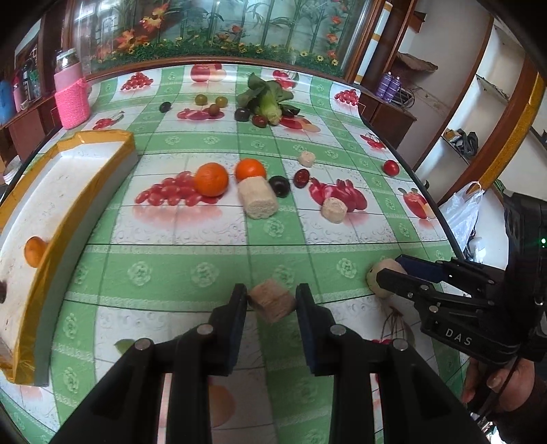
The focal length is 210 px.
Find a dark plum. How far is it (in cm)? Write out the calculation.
Location: (279, 186)
Edge pixels: (275, 175), (287, 196)
Span in pixels = sqrt((287 - 275)**2 + (196 - 175)**2) = 24 px
Actual span ~ 2.6 cm
Distance = focal length * actual span / span in pixels = 210 * 2.6 / 24 = 22.8 cm
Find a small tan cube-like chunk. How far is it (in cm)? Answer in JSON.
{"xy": [271, 304], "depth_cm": 10.7}
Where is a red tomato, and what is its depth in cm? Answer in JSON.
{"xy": [391, 167], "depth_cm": 32.1}
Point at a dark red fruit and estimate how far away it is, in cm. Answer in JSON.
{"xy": [301, 177], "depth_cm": 24.2}
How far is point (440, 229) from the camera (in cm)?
28.6
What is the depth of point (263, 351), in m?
0.14
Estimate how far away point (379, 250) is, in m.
0.22
